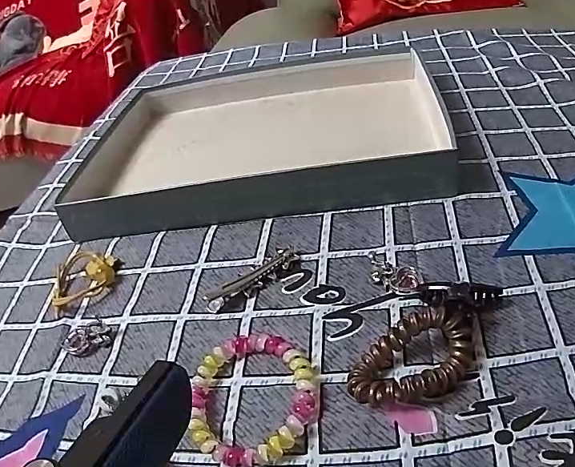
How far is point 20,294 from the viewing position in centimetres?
33.1

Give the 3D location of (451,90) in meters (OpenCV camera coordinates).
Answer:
(0.150, -0.136, 0.432)

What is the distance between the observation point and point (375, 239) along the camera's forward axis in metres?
0.291

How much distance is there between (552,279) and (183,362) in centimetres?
20.0

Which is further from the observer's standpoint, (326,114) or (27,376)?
(326,114)

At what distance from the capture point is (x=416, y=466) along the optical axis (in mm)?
178

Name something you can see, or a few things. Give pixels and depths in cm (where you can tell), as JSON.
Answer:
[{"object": "empty shallow tray", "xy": [267, 196], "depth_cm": 31.7}, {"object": "brown coil tie", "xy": [415, 360]}, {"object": "small silver charm", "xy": [84, 338], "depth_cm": 27.4}, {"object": "silver clip", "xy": [251, 280], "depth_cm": 27.8}]

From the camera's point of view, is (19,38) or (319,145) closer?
(319,145)

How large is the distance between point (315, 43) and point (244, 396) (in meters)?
0.505

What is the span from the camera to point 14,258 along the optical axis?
1.203 ft

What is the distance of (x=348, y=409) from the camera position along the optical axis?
0.674 ft

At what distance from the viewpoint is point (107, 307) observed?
0.962 ft

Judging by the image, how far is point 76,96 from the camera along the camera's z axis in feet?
3.607

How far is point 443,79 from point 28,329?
42.5 centimetres

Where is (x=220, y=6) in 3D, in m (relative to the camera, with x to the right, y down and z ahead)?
(-0.223, -0.660, 1.347)

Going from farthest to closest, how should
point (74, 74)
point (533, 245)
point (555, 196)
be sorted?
point (74, 74), point (555, 196), point (533, 245)

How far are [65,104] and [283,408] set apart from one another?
1.122 m

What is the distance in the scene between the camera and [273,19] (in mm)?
981
